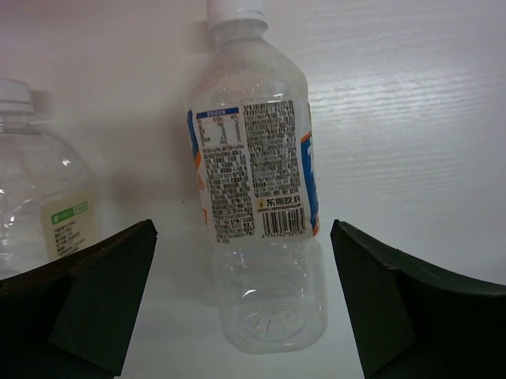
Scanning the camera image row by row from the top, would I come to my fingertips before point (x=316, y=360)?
Yes
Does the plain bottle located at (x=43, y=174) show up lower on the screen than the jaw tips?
No
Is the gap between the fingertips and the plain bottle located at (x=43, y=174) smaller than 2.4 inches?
No
